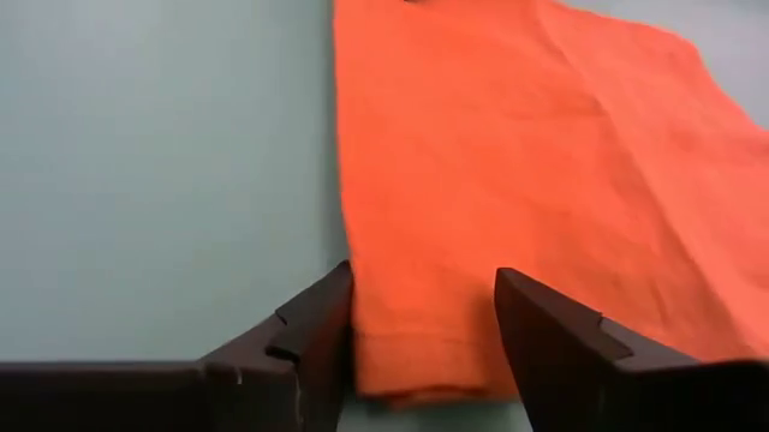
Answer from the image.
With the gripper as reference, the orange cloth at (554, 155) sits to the right.
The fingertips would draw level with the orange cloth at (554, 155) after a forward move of 5cm.
